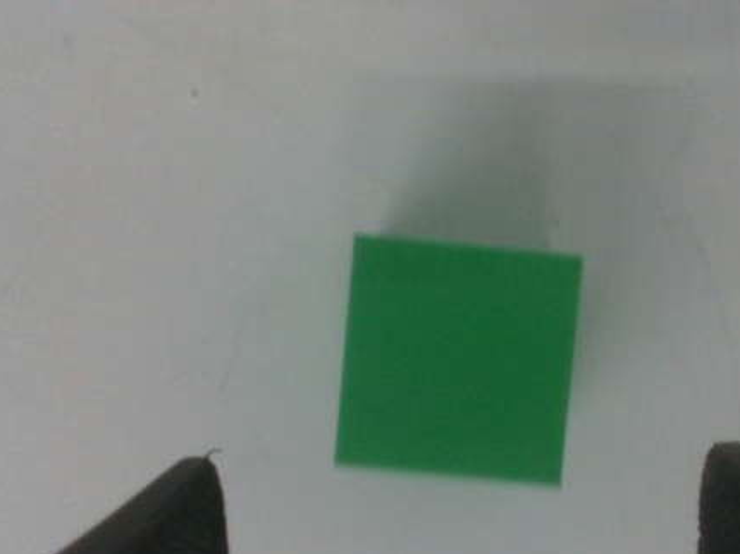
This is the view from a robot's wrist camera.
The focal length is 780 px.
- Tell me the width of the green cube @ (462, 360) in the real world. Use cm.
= 5.1
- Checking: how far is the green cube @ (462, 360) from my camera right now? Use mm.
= 171
